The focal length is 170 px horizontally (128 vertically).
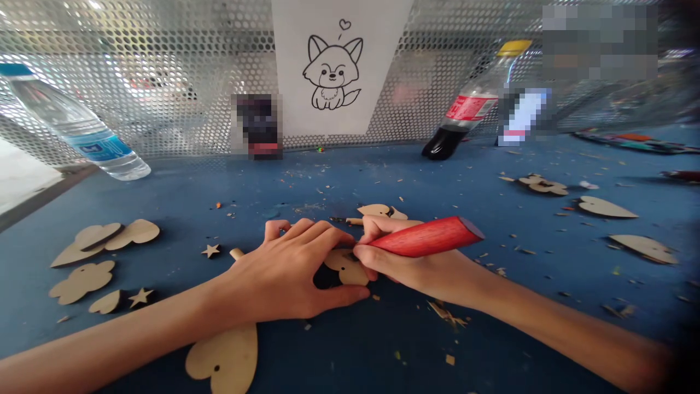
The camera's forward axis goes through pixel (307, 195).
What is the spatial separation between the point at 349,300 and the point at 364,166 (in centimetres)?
33.1

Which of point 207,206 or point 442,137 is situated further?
point 442,137

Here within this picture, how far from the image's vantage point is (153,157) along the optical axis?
43.7 cm

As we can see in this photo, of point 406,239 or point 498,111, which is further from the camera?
point 498,111

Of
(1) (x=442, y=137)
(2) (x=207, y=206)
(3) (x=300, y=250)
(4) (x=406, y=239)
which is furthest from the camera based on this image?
(1) (x=442, y=137)

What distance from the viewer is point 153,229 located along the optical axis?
0.243 m

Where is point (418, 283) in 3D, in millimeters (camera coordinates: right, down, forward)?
(85, 89, 133)

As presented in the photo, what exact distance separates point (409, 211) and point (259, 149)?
1.212 feet

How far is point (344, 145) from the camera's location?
1.545 ft

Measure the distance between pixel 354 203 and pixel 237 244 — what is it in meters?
0.193

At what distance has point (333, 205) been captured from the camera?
0.288 meters

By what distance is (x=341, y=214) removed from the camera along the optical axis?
268 mm

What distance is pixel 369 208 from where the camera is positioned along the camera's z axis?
0.278 meters

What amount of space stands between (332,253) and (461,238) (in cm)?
13.2

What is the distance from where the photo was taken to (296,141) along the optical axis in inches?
17.26

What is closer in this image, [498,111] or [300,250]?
[300,250]

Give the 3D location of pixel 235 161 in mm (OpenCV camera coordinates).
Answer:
(-174, -110, 419)

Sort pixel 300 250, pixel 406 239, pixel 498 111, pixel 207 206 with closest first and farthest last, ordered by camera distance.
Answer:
1. pixel 406 239
2. pixel 300 250
3. pixel 207 206
4. pixel 498 111

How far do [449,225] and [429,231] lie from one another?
0.014 m

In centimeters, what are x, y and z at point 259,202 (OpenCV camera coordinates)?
(-8.4, 1.4, 29.9)

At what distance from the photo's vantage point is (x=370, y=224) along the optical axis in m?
0.178

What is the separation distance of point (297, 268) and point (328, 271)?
60mm

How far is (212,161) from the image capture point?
0.421 meters
